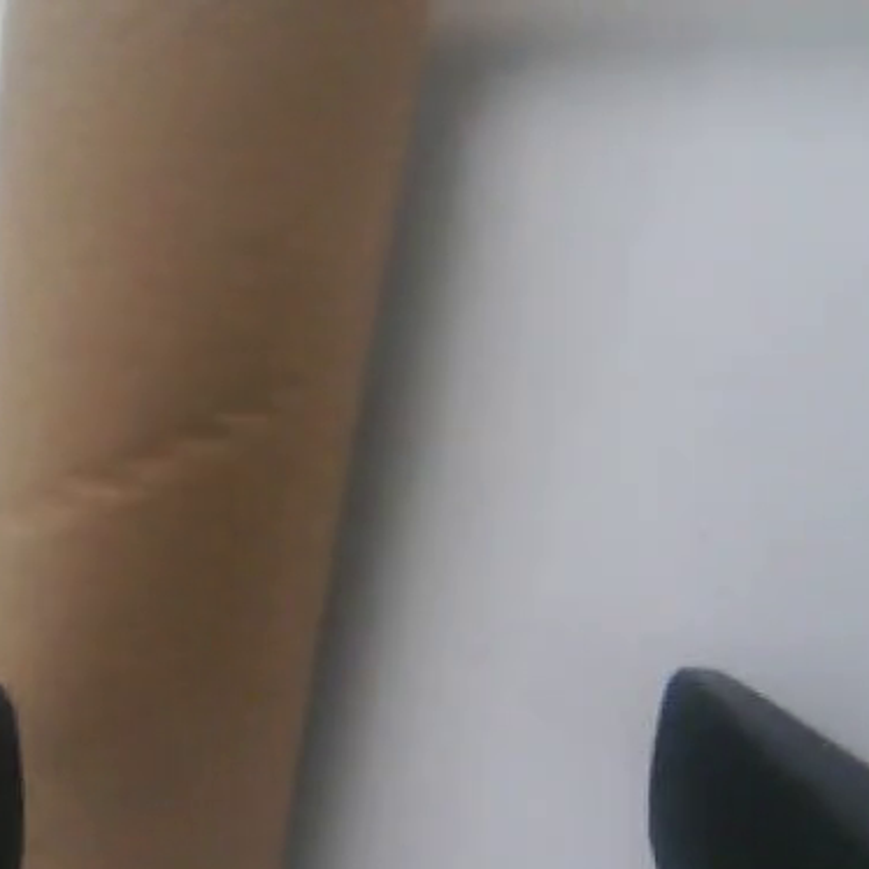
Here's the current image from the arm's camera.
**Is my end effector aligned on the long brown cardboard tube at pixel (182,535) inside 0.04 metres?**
Yep.

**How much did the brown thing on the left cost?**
I can't tell what it cost from a photo.

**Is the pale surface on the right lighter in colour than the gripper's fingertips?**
Yes, it's lighter.

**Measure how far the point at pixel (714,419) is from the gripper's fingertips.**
Approximately 0.062 metres.

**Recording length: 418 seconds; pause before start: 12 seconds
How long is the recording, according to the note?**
The recording is 418 seconds long.

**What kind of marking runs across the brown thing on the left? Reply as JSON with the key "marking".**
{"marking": "crease"}

